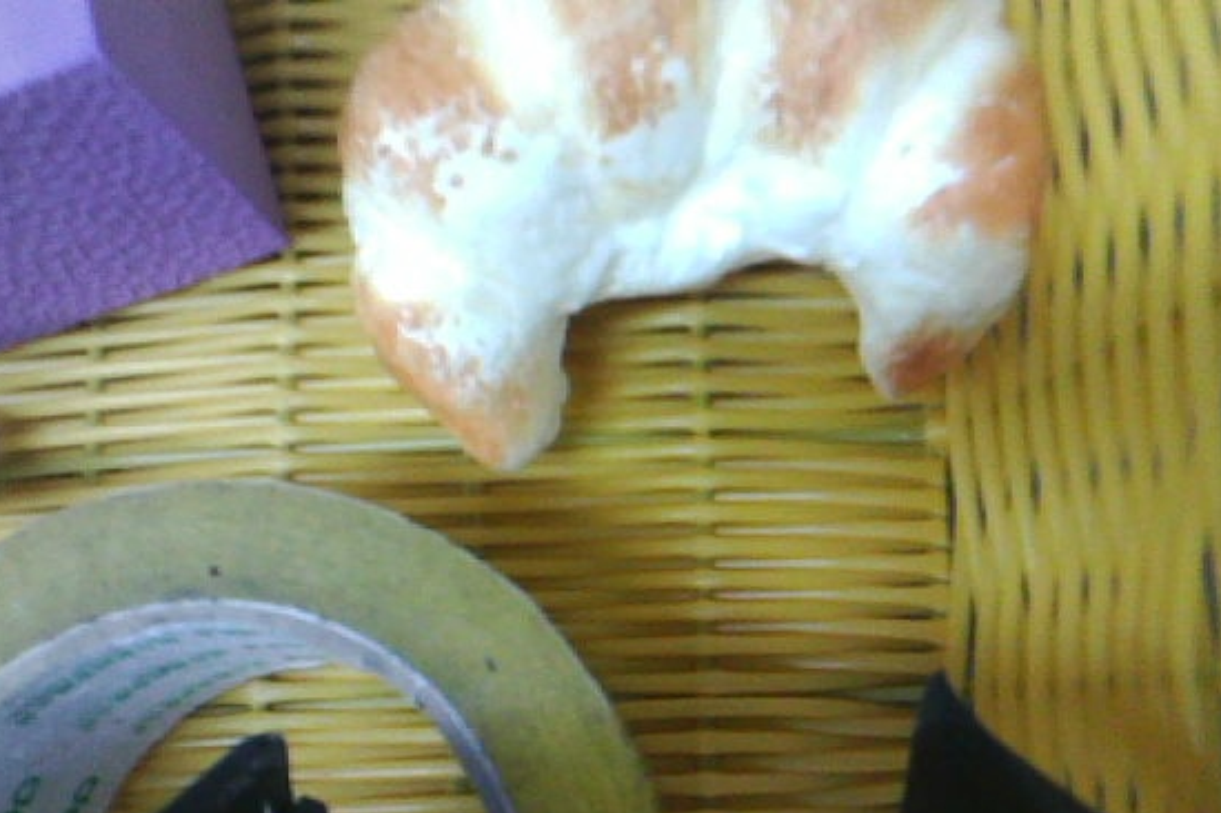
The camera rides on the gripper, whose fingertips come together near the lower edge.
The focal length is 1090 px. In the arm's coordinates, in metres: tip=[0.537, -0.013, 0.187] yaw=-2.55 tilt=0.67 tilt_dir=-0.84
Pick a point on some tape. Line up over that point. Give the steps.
Tape: at (49, 660)
Spot straight below the gripper: (617, 809)
Error right in the image ≈ -0.069 m
Error up in the image ≈ 0.019 m
Image right, in the arm's axes = (cos(yaw), sin(yaw)) = (cos(-2.55), sin(-2.55)) = (-0.830, -0.558)
Image up, in the arm's axes = (-sin(yaw), cos(yaw)) = (0.558, -0.830)
Move = error right × image right + error up × image up = -0.069 × (-0.830, -0.558) + 0.019 × (0.558, -0.830) = (0.068, 0.023) m
Target = tip + move = (0.537, -0.013) + (0.068, 0.023) = (0.605, 0.010) m
Length of the move = √(0.068² + 0.023²) = 0.072 m
Lined up before the move (within 0.02 m)? 0.072 ≥ 0.02, so no
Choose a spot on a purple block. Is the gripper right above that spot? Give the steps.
Purple block: at (74, 172)
Spot straight below the gripper: (617, 809)
Error right in the image ≈ -0.071 m
Error up in the image ≈ 0.085 m
Image right, in the arm's axes = (cos(yaw), sin(yaw)) = (cos(-2.55), sin(-2.55)) = (-0.830, -0.558)
Image up, in the arm's axes = (-sin(yaw), cos(yaw)) = (0.558, -0.830)
Move = error right × image right + error up × image up = -0.071 × (-0.830, -0.558) + 0.085 × (0.558, -0.830) = (0.106, -0.031) m
Target = tip + move = (0.537, -0.013) + (0.106, -0.031) = (0.643, -0.044) m
Length of the move = √(0.106² + (-0.031)²) = 0.110 m
Lined up (within 0.02 m)? 0.110 ≥ 0.02, so no
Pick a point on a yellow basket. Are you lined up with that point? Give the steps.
Yellow basket: at (760, 545)
Spot straight below the gripper: (617, 809)
Error right in the image ≈ 0.019 m
Error up in the image ≈ 0.040 m
Image right, in the arm's axes = (cos(yaw), sin(yaw)) = (cos(-2.55), sin(-2.55)) = (-0.830, -0.558)
Image up, in the arm's axes = (-sin(yaw), cos(yaw)) = (0.558, -0.830)
Move = error right × image right + error up × image up = 0.019 × (-0.830, -0.558) + 0.040 × (0.558, -0.830) = (0.007, -0.044) m
Target = tip + move = (0.537, -0.013) + (0.007, -0.044) = (0.544, -0.057) m
Length of the move = √(0.007² + (-0.044)²) = 0.045 m
Lined up (within 0.02 m)? 0.045 ≥ 0.02, so no
